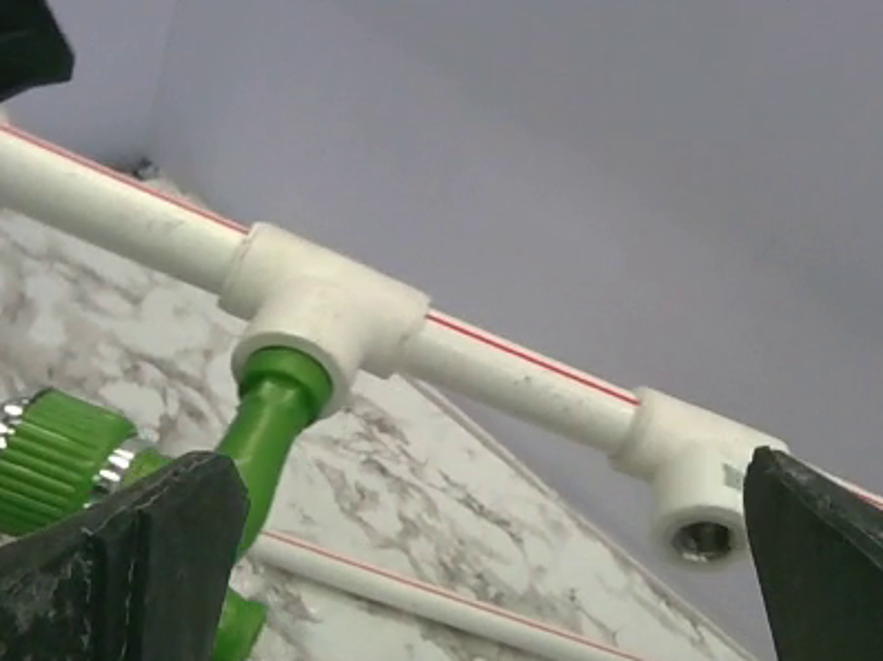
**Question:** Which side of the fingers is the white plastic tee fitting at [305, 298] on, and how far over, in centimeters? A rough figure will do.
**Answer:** left: 6 cm

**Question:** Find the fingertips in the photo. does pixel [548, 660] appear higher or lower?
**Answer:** lower

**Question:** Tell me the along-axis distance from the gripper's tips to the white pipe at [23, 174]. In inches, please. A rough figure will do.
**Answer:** about 6 in

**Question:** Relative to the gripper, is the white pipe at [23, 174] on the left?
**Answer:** yes

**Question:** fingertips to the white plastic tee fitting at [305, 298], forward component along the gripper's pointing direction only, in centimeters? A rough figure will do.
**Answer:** about 11 cm

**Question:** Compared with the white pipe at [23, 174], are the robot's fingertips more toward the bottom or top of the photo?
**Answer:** bottom

